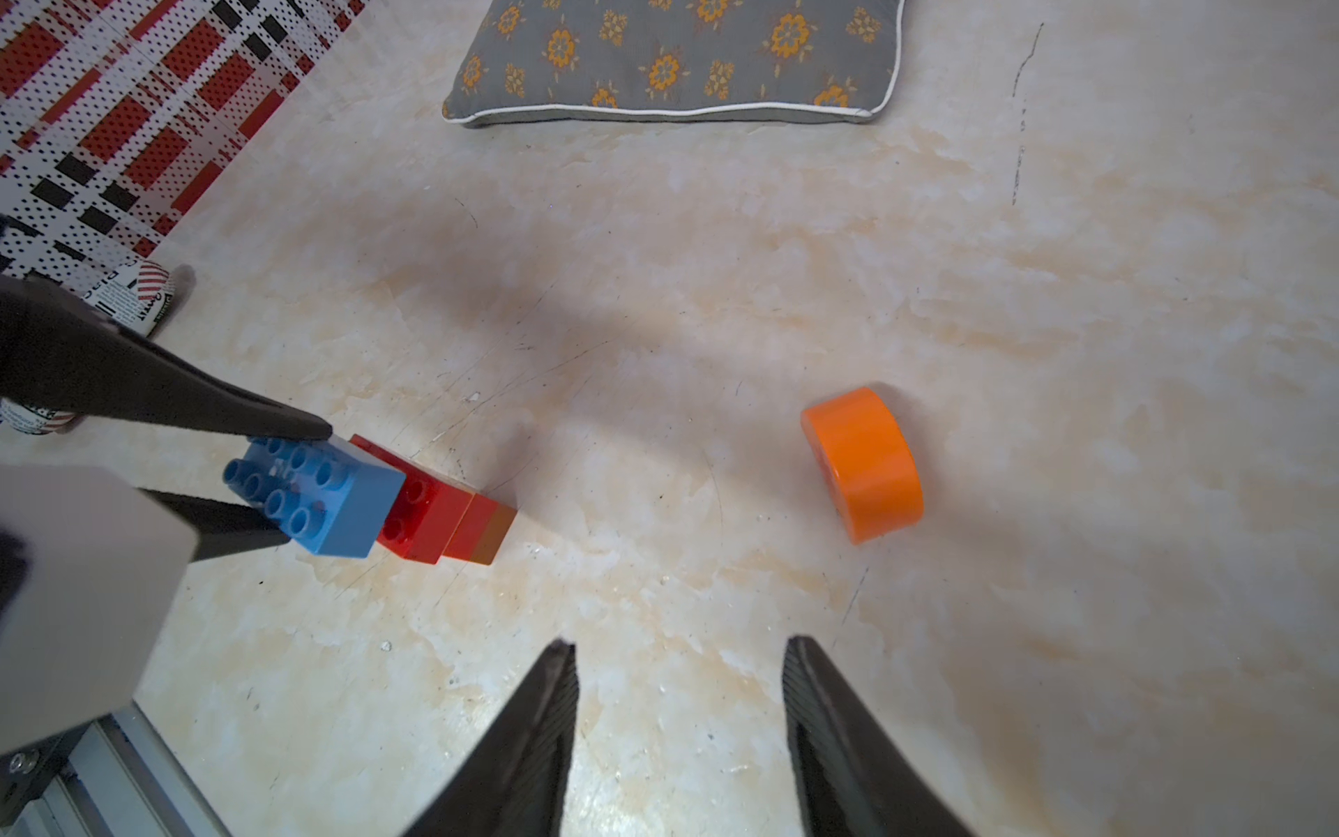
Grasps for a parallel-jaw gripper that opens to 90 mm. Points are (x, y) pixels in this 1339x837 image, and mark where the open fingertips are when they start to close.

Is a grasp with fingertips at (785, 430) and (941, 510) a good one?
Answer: Yes

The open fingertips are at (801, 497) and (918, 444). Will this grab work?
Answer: Yes

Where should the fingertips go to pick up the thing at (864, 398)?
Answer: [[803, 488], [915, 446]]

